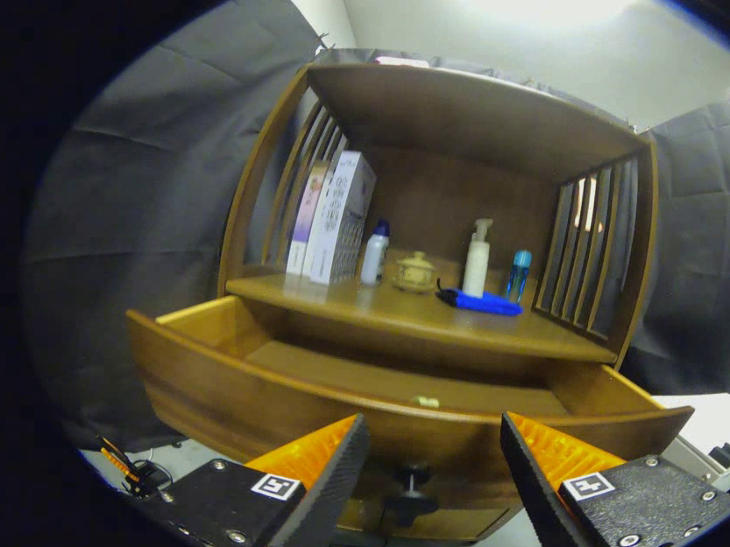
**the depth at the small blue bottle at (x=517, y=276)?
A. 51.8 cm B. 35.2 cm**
A

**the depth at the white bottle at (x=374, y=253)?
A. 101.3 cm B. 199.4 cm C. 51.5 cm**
C

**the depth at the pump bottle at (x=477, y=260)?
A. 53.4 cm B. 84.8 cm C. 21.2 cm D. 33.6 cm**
A

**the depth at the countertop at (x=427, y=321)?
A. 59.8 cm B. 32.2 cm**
B

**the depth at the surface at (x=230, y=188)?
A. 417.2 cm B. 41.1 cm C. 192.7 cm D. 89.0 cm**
D

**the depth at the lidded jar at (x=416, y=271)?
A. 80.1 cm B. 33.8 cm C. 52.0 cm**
C

